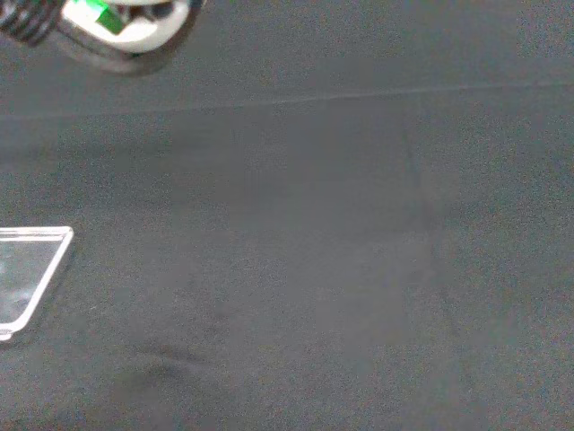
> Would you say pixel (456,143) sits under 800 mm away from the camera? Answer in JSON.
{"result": true}
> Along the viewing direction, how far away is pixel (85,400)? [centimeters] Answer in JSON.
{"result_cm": 31.1}
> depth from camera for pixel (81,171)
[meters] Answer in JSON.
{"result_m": 0.484}
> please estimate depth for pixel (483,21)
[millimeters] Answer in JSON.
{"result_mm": 560}
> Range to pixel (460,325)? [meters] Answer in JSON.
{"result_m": 0.327}
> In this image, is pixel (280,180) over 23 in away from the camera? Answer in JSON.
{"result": false}
